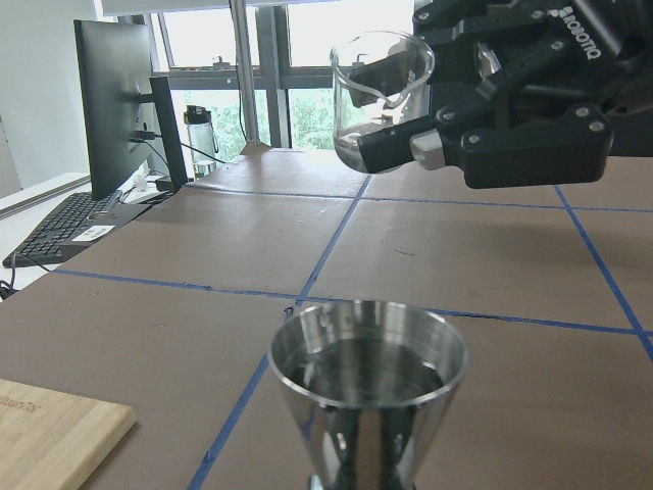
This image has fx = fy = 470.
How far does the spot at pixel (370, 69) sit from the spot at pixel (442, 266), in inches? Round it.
Approximately 19 inches.
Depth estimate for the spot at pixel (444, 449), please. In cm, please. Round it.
Approximately 40 centimeters.
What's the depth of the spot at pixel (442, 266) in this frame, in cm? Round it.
Approximately 69 centimeters.
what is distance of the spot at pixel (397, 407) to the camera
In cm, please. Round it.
Approximately 17 centimeters.
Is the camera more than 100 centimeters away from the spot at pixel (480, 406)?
Nope.
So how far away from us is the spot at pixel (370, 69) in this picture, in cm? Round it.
Approximately 24 centimeters.
